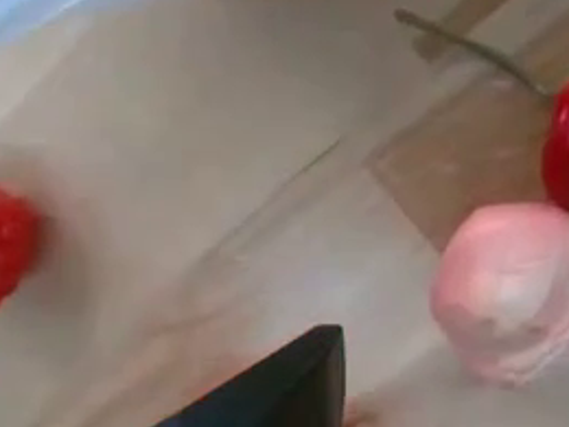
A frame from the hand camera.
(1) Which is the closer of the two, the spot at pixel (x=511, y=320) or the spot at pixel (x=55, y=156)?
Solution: The spot at pixel (x=511, y=320).
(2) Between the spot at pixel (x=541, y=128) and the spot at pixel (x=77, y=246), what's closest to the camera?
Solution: The spot at pixel (x=541, y=128).
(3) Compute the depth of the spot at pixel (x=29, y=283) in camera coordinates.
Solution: 0.175 metres.
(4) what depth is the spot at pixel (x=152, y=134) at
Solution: 0.152 metres.
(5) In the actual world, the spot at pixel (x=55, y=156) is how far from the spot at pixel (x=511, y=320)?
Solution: 0.102 metres.
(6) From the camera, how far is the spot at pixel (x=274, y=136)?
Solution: 0.142 metres.
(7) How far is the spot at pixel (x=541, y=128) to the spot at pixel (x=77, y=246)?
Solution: 0.102 metres.
